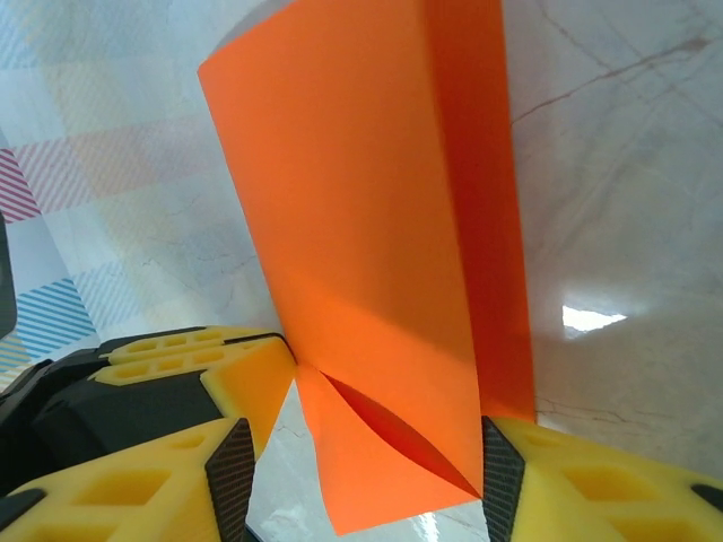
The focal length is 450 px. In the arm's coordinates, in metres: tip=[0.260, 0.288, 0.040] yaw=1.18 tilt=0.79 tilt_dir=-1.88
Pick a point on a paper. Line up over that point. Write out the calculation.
Paper: at (362, 227)
Where the gripper would land: (442, 374)
Offset right in the image ≈ -0.026 m
Offset up in the image ≈ 0.031 m
Image right, in the arm's axes = (cos(yaw), sin(yaw)) = (cos(1.18), sin(1.18)) = (0.381, 0.925)
Image up, in the arm's axes = (-sin(yaw), cos(yaw)) = (-0.925, 0.381)
Move = offset right × image right + offset up × image up = -0.026 × (0.381, 0.925) + 0.031 × (-0.925, 0.381) = (-0.039, -0.012) m
Goal = tip + move = (0.260, 0.288) + (-0.039, -0.012) = (0.221, 0.276) m
Distance to move = √((-0.039)² + (-0.012)²) = 0.041 m
Lined up before the move (within 0.02 m)? 0.041 ≥ 0.02, so no
